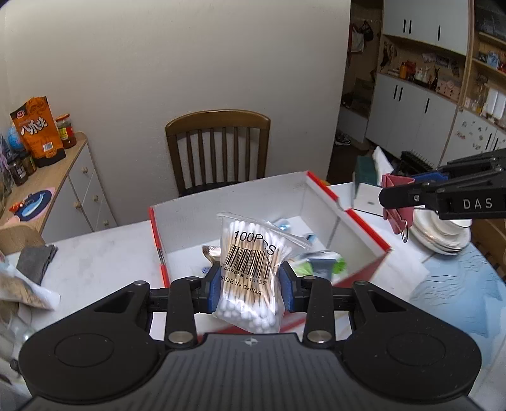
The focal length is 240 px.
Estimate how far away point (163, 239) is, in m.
0.374
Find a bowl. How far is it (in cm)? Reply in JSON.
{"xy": [439, 233], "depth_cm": 39.9}
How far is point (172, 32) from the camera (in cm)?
69.6
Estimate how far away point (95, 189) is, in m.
0.852
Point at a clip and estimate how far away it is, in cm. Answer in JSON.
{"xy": [406, 216], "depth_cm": 18.2}
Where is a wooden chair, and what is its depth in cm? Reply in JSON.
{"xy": [224, 120], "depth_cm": 97.6}
